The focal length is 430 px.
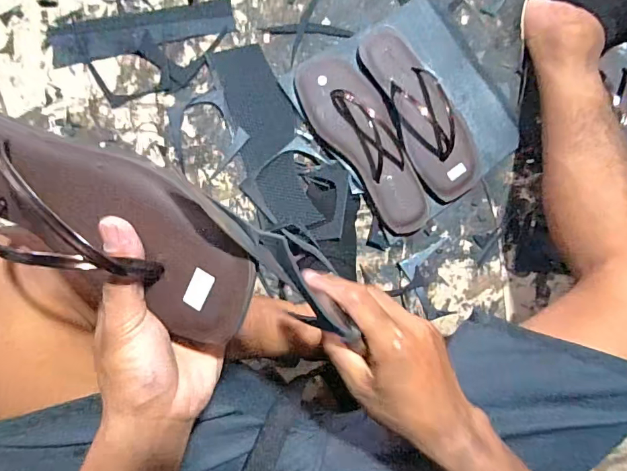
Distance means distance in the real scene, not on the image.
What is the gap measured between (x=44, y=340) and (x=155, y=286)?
12.3 cm

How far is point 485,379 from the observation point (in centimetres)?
41.6

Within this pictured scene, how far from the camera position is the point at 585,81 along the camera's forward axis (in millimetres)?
505

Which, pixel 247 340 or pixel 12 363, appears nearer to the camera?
pixel 12 363

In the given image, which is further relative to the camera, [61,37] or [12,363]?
[61,37]

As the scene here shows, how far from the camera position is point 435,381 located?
31.0 centimetres

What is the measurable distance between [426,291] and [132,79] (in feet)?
1.66

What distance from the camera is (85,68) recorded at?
61.2 cm

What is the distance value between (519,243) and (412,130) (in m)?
0.21

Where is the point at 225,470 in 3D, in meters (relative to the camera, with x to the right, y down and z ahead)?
(-0.077, 0.205, 0.376)

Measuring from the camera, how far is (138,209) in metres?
0.25

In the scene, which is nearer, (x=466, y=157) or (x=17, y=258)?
(x=17, y=258)

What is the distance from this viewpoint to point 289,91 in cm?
59.3

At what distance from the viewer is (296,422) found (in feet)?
1.43

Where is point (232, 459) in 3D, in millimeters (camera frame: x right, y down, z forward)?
(-72, 199, 383)

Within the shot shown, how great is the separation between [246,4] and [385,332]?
52.2 centimetres

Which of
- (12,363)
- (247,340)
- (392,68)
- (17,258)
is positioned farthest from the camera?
(392,68)

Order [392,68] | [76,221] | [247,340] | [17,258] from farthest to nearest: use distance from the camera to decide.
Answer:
[392,68] → [247,340] → [76,221] → [17,258]

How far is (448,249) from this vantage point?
23.44 inches

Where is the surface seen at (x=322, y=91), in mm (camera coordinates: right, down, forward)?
(11, -190, 571)

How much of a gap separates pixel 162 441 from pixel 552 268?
53.3 centimetres

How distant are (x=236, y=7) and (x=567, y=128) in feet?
1.51

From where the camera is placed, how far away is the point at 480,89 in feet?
1.94
